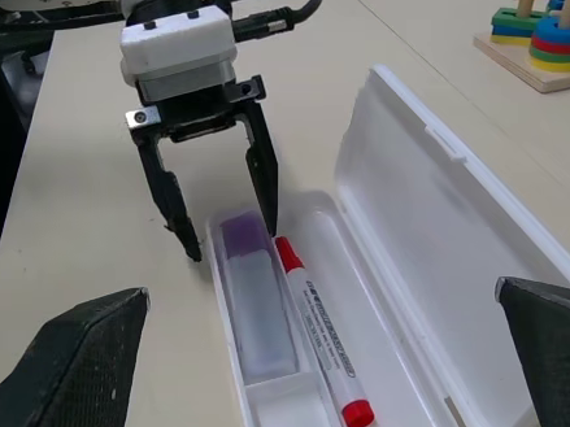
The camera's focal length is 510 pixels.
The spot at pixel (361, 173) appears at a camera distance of three hundred forty-seven millimetres.
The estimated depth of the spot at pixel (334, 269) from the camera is three hundred forty-one millimetres.
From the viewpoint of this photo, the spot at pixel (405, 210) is two hundred ninety-seven millimetres away.
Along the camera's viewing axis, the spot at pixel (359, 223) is three hundred forty-six millimetres out.
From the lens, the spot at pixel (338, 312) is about three hundred ten millimetres away.
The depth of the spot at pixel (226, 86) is two hundred ninety-four millimetres.
